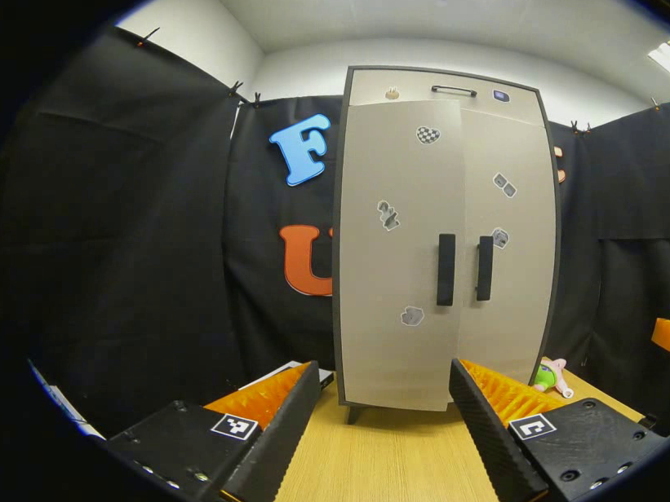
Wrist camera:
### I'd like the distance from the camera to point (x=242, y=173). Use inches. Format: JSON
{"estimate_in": 38.5}

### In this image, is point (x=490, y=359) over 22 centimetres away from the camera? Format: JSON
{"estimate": true}

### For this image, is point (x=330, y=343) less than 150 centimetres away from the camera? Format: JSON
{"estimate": true}

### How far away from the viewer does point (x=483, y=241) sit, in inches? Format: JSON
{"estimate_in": 16.9}

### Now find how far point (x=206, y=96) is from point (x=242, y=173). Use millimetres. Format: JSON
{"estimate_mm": 413}

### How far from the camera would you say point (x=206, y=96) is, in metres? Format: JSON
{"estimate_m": 0.757}

